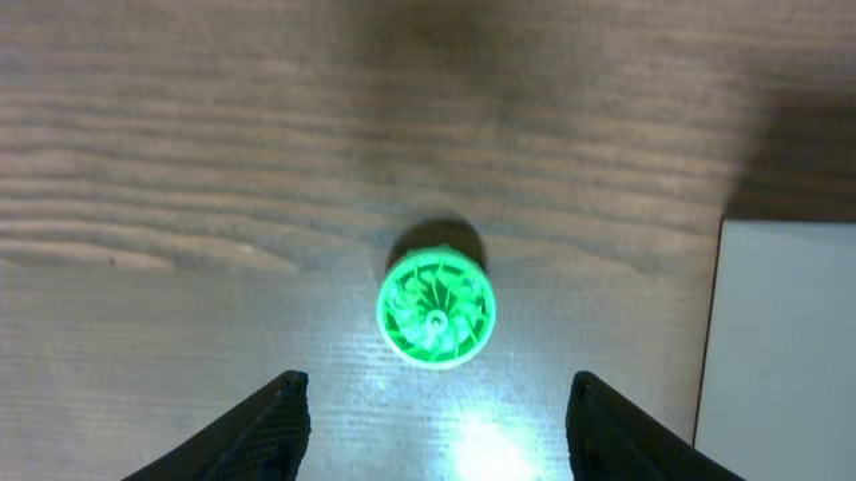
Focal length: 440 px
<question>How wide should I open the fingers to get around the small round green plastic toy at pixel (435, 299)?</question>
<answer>I'd say 5.0 cm.</answer>
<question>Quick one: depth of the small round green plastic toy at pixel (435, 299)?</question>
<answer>18.2 cm, roughly.</answer>
